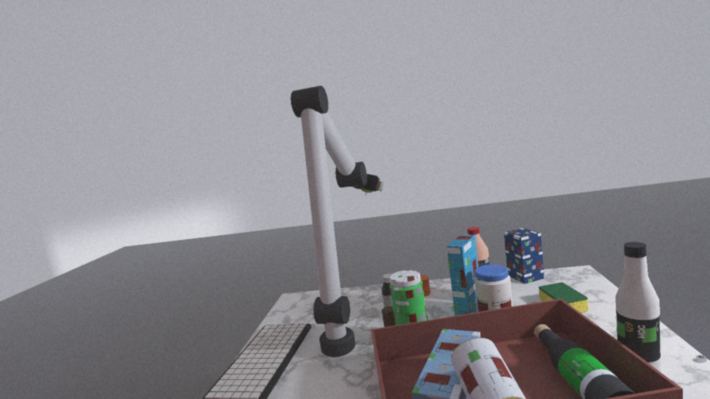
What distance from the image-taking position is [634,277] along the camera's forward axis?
65.3 cm

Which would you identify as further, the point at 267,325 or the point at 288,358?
the point at 267,325

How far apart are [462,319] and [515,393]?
0.925ft

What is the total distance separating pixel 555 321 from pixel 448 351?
27.8 centimetres

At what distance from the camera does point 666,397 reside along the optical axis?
21.51 inches

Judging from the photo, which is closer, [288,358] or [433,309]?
[288,358]

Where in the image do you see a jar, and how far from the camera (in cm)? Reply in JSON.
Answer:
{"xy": [407, 297], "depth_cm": 86.9}

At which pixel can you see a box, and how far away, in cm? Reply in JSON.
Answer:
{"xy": [524, 255], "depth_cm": 109.3}

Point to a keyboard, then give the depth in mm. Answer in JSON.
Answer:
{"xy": [260, 363], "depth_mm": 877}

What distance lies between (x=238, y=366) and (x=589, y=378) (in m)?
0.67

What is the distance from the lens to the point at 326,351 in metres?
0.89

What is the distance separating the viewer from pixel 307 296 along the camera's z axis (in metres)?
1.25

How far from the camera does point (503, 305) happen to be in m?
0.89

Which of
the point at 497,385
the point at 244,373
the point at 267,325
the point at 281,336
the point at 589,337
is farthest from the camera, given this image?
the point at 267,325

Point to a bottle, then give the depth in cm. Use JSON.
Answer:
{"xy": [581, 367], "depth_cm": 64.3}

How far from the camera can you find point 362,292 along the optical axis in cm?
121.7

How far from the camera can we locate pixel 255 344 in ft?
3.17

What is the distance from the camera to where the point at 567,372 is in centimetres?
66.3

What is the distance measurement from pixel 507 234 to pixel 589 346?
0.42 m

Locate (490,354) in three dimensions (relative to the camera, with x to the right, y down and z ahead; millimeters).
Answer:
(203, 232, 607)

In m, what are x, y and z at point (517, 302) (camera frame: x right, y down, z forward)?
(0.405, 0.256, 1.013)
